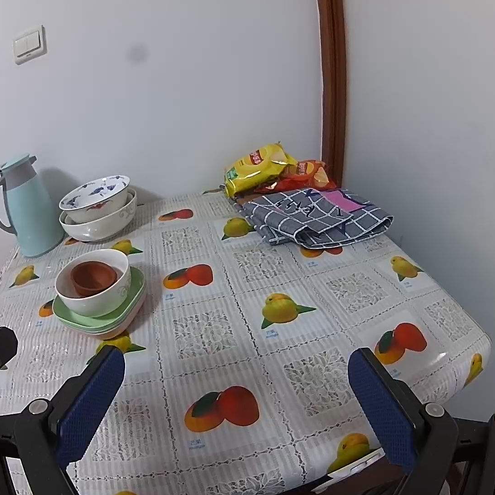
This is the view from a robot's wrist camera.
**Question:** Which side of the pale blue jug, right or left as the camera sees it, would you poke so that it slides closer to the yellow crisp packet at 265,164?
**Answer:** left

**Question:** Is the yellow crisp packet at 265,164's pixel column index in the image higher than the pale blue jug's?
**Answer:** yes

